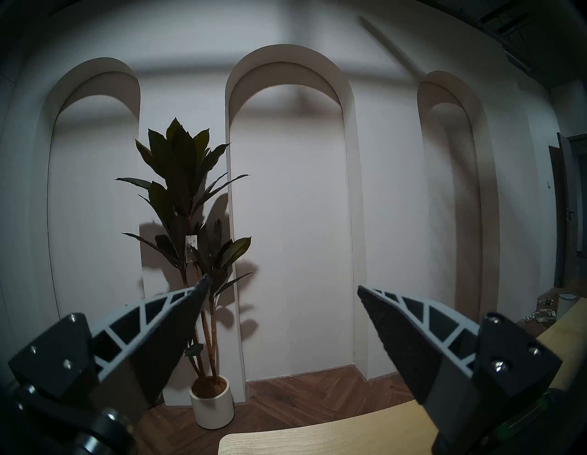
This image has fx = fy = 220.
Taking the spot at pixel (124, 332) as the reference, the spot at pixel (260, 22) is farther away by 1.16 metres.
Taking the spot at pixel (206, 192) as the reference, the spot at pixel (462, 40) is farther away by 0.47 metres.
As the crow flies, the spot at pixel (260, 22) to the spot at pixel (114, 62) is 0.96 metres.
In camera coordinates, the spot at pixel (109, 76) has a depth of 1.22 metres.
